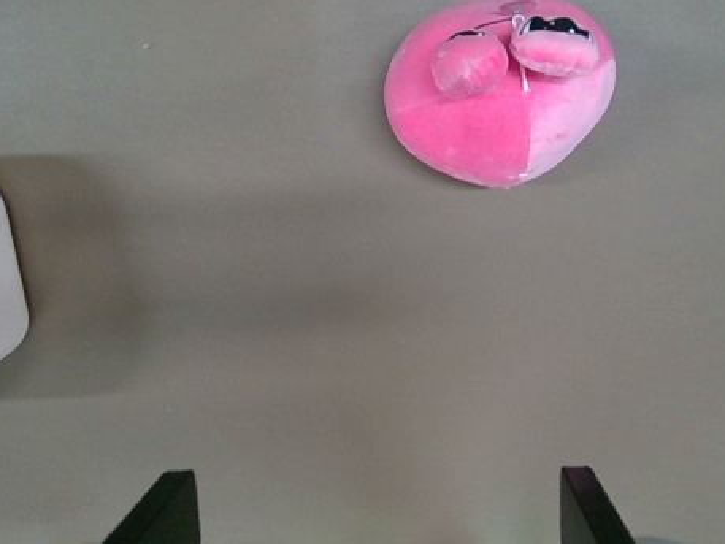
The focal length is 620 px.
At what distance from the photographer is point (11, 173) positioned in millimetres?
631

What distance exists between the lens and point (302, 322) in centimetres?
64.5

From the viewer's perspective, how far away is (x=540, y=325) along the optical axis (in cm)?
62.0

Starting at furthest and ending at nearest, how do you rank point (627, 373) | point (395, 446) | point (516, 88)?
point (395, 446), point (627, 373), point (516, 88)

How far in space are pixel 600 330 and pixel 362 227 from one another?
0.266 meters

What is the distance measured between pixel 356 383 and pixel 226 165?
0.259m

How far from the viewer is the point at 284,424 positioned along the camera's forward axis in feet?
2.231

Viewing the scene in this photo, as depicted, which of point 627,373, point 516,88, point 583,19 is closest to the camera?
point 516,88

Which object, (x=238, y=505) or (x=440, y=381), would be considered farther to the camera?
(x=238, y=505)

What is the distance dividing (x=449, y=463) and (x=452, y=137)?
14.89 inches

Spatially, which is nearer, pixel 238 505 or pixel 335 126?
pixel 335 126

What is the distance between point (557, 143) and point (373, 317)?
0.270m

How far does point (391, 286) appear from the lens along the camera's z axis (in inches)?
24.58

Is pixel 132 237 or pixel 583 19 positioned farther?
pixel 132 237

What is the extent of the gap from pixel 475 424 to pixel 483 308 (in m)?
0.132

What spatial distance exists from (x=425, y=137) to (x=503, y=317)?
0.226 m

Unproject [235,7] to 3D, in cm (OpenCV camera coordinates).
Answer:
(-11.5, -24.2, 56.4)

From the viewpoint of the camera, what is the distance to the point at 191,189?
0.617m

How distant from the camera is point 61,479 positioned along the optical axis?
0.728 meters

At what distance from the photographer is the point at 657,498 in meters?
0.663

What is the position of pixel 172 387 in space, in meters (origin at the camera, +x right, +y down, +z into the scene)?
(-0.202, 0.123, 0.681)

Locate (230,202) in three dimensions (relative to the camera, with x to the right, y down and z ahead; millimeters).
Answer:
(-128, -69, 616)

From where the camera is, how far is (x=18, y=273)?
2.118ft
